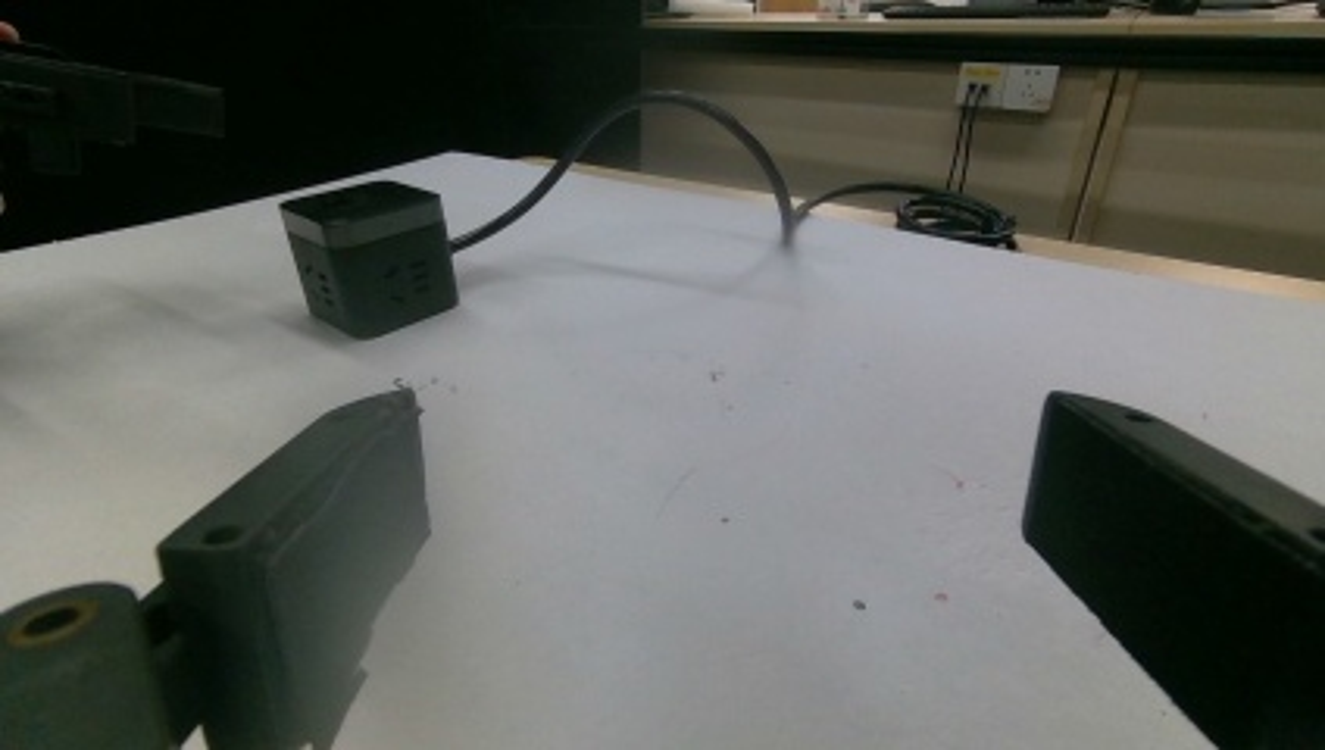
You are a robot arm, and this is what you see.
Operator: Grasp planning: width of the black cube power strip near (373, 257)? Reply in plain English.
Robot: The real width of the black cube power strip near (373, 257) is roughly 7 centimetres.
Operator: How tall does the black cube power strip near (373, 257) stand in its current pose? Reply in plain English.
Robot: The black cube power strip near (373, 257) stands 6 centimetres high.
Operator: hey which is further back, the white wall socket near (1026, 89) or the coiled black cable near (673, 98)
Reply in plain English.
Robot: Between the white wall socket near (1026, 89) and the coiled black cable near (673, 98), the one lying at greater depth is the white wall socket.
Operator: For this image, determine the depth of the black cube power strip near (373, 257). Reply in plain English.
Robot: The distance from the camera to the black cube power strip near (373, 257) comes out to 30 centimetres.
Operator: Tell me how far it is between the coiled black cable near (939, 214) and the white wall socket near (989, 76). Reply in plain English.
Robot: The distance from the coiled black cable near (939, 214) to the white wall socket near (989, 76) is 101 centimetres.
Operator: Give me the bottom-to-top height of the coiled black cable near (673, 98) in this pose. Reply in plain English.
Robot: The coiled black cable near (673, 98) stands 9 centimetres high.
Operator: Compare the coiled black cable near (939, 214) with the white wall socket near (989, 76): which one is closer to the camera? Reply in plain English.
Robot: Weighing the coiled black cable near (939, 214) against the white wall socket near (989, 76) for camera distance, the nearer is the coiled black cable.
